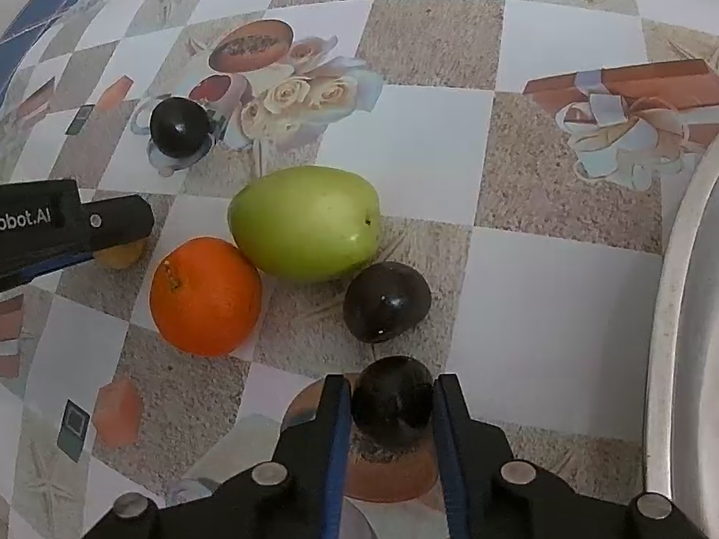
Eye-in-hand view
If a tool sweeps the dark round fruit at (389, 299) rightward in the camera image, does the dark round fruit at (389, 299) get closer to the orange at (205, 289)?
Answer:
no
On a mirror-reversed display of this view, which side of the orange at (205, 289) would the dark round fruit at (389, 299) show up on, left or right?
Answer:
left
